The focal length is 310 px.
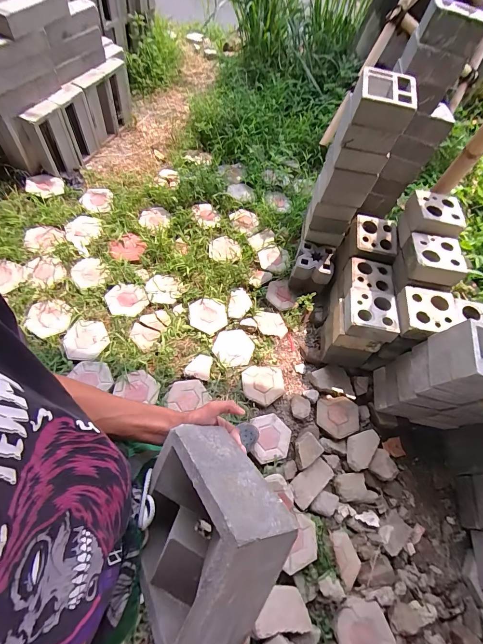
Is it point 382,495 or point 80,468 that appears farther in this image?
point 382,495

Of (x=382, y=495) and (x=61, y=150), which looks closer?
(x=382, y=495)

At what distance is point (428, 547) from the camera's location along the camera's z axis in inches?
51.28

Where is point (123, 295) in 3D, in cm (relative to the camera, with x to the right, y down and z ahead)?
(-61.2, -14.0, 159.1)

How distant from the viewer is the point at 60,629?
0.26 meters

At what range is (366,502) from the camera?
4.426 feet

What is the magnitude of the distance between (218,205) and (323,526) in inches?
67.95

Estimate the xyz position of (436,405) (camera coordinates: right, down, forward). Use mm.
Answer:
(794, 337, 1254)

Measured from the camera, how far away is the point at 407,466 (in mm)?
1415

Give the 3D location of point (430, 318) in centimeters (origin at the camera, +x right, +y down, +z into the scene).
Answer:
(73.9, -1.7, 120.3)

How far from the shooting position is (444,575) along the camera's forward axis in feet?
4.17

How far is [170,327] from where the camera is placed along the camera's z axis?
1574 mm

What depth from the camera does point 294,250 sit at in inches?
71.98

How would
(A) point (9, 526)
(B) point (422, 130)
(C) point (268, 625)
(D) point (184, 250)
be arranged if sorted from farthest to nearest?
1. (D) point (184, 250)
2. (B) point (422, 130)
3. (C) point (268, 625)
4. (A) point (9, 526)

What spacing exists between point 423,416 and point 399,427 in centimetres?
13.8

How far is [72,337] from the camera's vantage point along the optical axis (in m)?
1.45

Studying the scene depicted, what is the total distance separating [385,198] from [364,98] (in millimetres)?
622

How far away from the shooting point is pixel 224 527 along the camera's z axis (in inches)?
13.09

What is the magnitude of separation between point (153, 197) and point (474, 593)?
240.0 cm

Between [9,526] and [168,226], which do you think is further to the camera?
[168,226]

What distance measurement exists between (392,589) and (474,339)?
1037 mm

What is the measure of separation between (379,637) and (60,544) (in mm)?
1453

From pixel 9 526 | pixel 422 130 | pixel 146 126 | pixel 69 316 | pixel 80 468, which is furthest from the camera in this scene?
pixel 146 126
